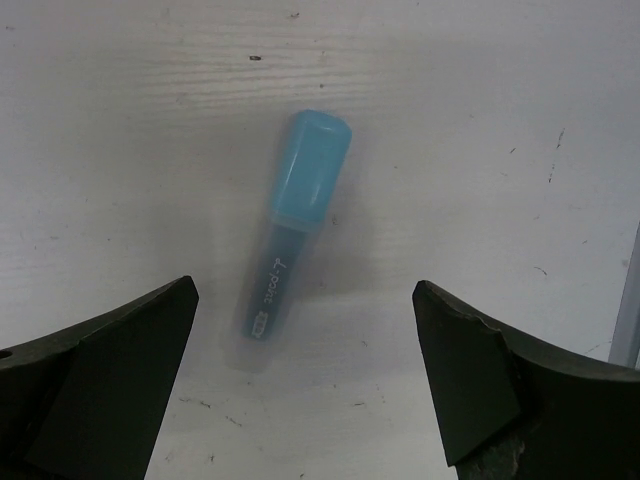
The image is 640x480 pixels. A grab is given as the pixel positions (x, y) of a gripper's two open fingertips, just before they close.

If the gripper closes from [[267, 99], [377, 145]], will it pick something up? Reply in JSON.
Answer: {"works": true}

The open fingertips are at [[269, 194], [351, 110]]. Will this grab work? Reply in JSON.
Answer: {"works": false, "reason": "finger_hits_object"}

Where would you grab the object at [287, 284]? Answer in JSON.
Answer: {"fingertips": [[221, 174], [365, 237]]}

